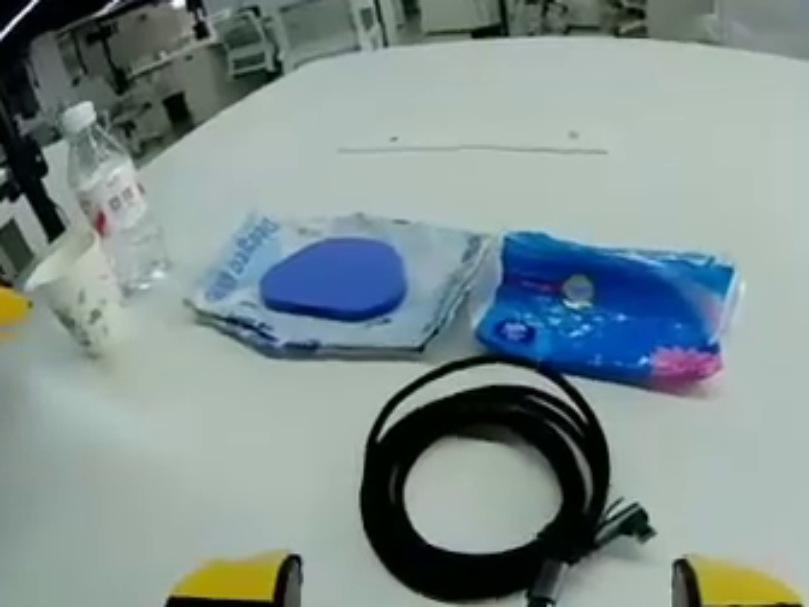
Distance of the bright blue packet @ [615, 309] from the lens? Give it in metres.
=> Roughly 0.272 metres
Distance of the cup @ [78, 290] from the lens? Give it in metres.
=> Roughly 0.287 metres
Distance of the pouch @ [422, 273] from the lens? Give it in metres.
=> Roughly 0.319 metres
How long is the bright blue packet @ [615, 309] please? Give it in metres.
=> Roughly 0.130 metres
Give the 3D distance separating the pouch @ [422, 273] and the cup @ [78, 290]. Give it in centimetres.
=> Roughly 26.3 centimetres
